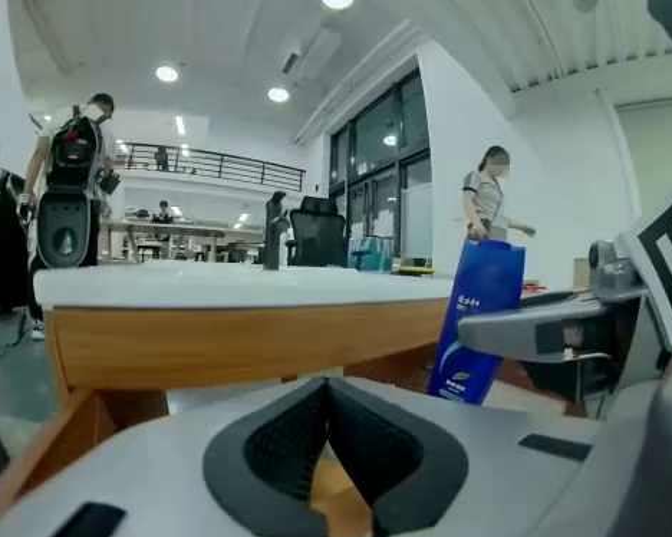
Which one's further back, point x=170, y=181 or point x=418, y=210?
point x=170, y=181
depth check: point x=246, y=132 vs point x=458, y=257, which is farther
point x=246, y=132
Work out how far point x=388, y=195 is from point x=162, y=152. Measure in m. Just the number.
5.69
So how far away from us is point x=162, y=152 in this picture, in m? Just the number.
4.27
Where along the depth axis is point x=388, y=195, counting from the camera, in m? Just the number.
4.02
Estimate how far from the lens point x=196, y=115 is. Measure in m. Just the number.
4.59
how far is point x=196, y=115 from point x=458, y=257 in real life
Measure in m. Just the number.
7.05
